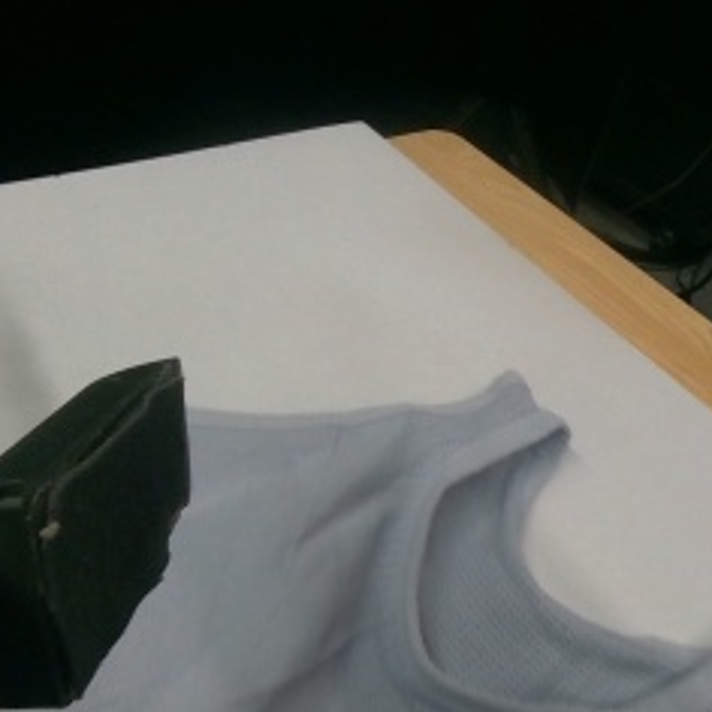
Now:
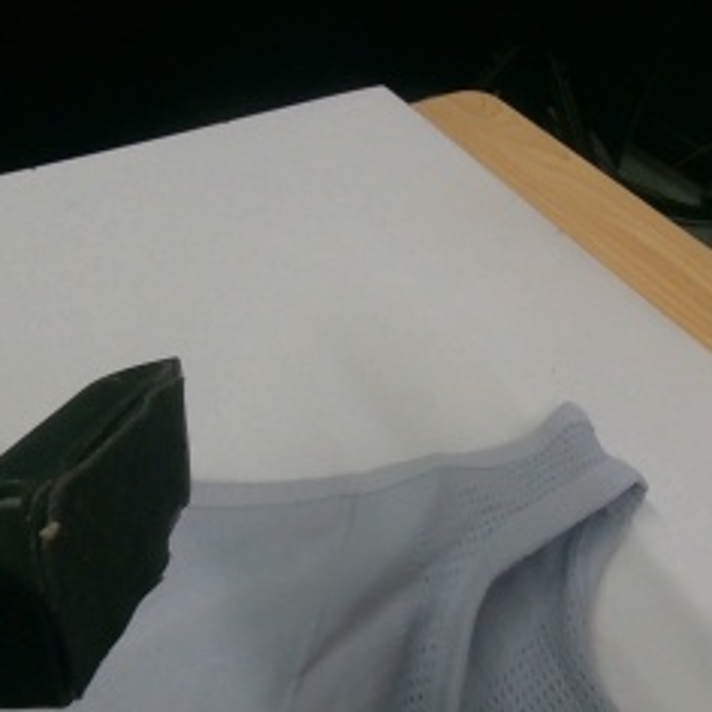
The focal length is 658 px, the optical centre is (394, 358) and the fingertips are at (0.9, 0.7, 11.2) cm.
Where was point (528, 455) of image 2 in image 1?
[477, 406]
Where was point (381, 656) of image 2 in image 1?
[359, 537]
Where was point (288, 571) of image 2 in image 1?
[288, 474]
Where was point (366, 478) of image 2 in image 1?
[347, 415]
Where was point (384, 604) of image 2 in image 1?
[362, 503]
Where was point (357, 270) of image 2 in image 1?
[341, 268]
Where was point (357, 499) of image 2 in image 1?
[341, 429]
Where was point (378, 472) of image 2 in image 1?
[357, 412]
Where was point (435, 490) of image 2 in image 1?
[403, 426]
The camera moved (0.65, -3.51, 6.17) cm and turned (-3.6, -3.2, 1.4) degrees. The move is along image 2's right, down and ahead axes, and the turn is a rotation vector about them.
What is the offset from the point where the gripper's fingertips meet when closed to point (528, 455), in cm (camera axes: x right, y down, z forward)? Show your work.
Match in image 1: (477, 406)
Lens distortion: small
With the camera's turn undone = (477, 406) rotated by (3.6, 3.2, -1.4) degrees = (515, 362)
Disparity in y = 362 - 455 = -93 px
Pixels from centre = 362 - 358 = 4 px
Depth = (focal length * move down - pixels from centre * move ahead) / disparity = (658 * (-3.51) - 4 * 6.17) / (-93) = (-2309.58 - 24.68) / (-93) = -2334.26 / (-93) = 25.1 cm
Right of the camera = (x - centre x) * depth / focal length = (528 - 394) * 25.1 / 658 = 5.1 cm
Down from the camera = (y - centre y) * depth / focal length = (455 - 358) * 25.1 / 658 = 3.7 cm
Offset = (right, down, depth) - fingertips = (5.1, 3.7, 25.1) - (0.9, 0.7, 11.2) = (4.2, 3.0, 13.9) cm
If I closed now, would that point be between the fingertips? no
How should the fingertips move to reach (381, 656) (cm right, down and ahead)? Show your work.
Match in image 1: (359, 537)
Lens distortion: small
With the camera's turn undone = (359, 537) rotated by (3.6, 3.2, -1.4) degrees = (400, 493)
Disparity in y = 493 - 656 = -163 px
Pixels from centre = 493 - 358 = 135 px
Depth = (focal length * move down - pixels from centre * move ahead) / disparity = (658 * (-3.51) - 135 * 6.17) / (-163) = (-2309.58 - 832.95) / (-163) = -3142.53 / (-163) = 19.3 cm
Right of the camera = (x - centre x) * depth / focal length = (381 - 394) * 19.3 / 658 = -0.4 cm
Down from the camera = (y - centre y) * depth / focal length = (656 - 358) * 19.3 / 658 = 8.7 cm
Offset = (right, down, depth) - fingertips = (-0.4, 8.7, 19.3) - (0.9, 0.7, 11.2) = (-1.3, 8.0, 8.1) cm
If I closed now, would that point be between the fingertips? no
